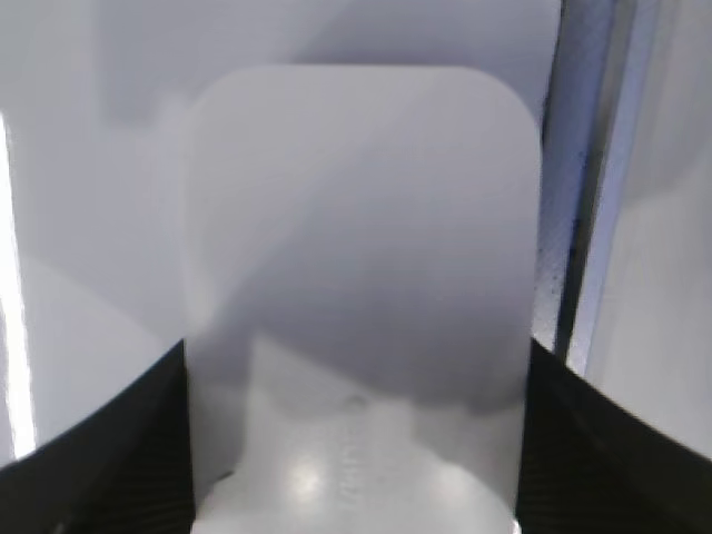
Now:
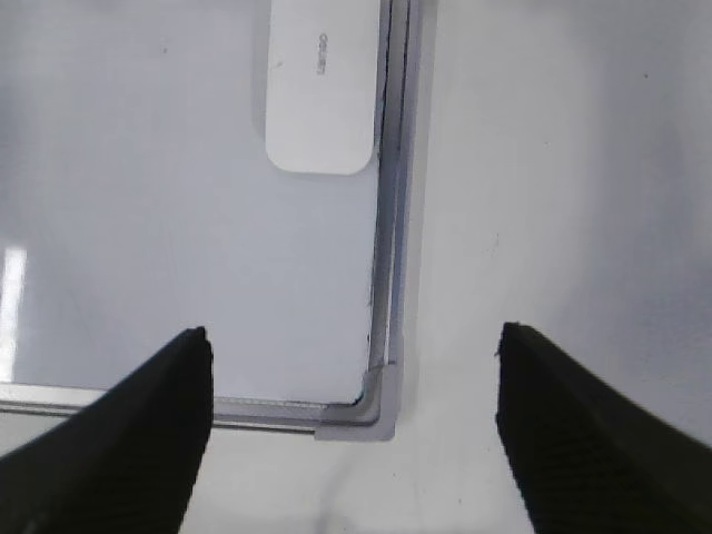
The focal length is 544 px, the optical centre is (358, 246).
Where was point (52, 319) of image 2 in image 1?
out of view
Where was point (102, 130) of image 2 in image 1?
out of view
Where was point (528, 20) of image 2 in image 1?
out of view
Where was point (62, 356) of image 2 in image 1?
out of view
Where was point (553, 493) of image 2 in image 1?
on the gripper
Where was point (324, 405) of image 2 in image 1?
out of view
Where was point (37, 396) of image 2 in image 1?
out of view
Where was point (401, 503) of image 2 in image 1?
out of view
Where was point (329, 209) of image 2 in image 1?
out of view
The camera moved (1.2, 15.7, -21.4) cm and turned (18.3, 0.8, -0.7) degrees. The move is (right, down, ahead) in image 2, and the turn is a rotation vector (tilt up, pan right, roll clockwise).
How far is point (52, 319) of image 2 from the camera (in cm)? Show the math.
In image 1: out of view, so can't triangulate
Estimated depth ≈ 33.7 cm
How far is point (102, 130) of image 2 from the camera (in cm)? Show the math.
In image 1: out of view, so can't triangulate
Estimated depth ≈ 34.1 cm
